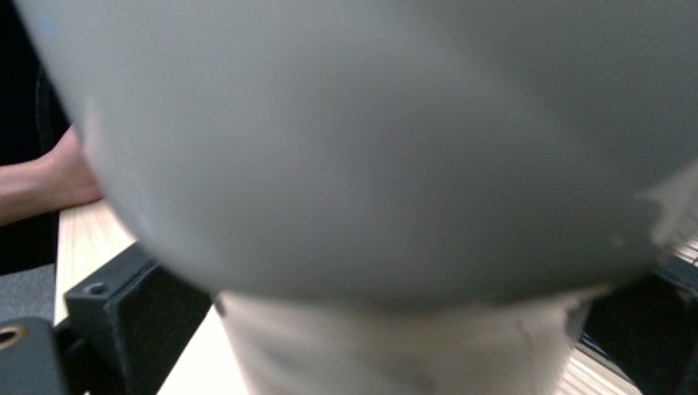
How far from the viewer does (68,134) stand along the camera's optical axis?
1.108ft

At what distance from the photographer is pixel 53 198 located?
1.116 feet

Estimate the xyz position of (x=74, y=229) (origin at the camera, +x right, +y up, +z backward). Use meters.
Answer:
(-0.250, -0.030, -0.325)

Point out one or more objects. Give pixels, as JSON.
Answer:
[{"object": "cup", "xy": [371, 204]}]

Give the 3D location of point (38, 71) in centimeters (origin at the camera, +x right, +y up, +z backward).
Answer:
(-31.5, 12.8, -36.2)

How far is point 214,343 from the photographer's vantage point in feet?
0.690

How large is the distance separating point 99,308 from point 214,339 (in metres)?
0.172

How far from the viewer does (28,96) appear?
36.4cm

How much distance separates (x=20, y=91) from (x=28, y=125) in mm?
34

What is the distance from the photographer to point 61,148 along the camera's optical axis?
1.087ft

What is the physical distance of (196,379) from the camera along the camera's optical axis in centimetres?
19.1

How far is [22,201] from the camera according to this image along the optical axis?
0.325 metres

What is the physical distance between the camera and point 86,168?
0.344 meters
